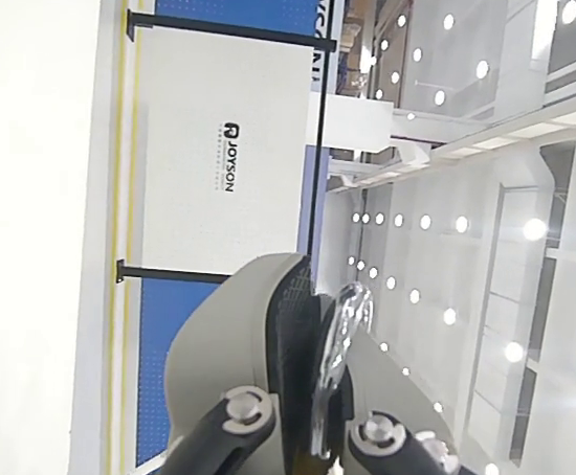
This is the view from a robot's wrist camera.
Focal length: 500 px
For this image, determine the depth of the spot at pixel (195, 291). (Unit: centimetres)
313.5 cm
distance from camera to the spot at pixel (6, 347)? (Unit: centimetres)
40.7 cm
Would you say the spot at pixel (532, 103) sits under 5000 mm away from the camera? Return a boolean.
False
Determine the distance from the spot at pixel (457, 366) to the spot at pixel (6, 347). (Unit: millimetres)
8951 mm
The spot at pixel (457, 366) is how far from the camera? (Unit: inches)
333.5 in
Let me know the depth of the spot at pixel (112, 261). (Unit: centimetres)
313.7 cm
